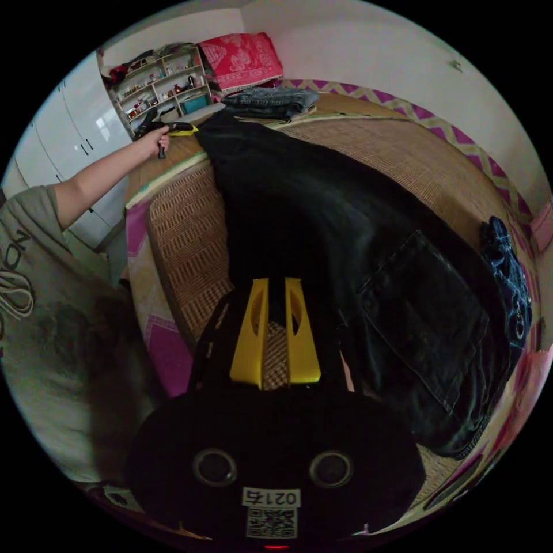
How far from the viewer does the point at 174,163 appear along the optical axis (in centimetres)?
37.5

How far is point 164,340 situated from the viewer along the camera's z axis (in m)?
0.18

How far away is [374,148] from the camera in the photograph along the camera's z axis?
1.019 ft

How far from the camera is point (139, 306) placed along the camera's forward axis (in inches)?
8.03

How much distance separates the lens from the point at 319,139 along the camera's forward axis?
0.33m

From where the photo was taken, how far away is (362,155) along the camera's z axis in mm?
289

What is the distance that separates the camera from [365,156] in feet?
0.94

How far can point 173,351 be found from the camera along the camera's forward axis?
171mm

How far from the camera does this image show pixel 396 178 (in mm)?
247
